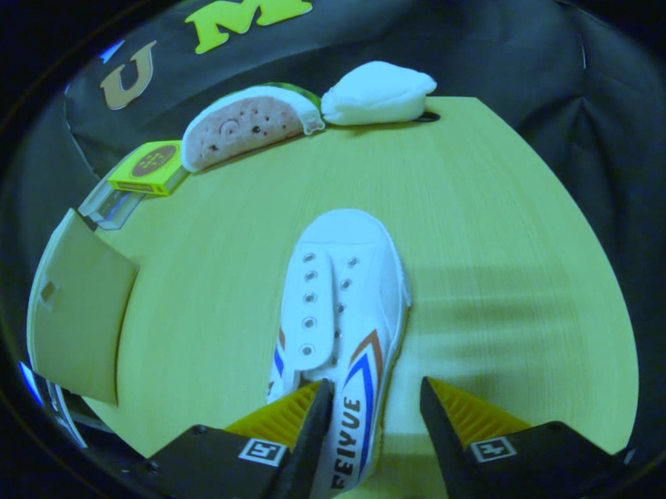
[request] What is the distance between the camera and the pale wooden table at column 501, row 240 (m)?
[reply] 0.177
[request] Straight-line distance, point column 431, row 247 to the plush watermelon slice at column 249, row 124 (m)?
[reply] 0.387
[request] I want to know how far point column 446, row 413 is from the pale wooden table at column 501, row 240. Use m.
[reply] 0.161
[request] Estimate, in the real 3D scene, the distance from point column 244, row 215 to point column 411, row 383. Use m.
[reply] 0.286
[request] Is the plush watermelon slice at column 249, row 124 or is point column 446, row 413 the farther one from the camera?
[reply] plush watermelon slice at column 249, row 124
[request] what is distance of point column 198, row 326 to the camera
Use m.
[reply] 0.222
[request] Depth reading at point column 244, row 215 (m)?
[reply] 0.318
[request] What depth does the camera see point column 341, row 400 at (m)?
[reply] 0.109
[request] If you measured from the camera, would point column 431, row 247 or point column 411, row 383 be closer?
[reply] point column 411, row 383
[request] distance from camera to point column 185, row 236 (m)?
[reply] 0.347
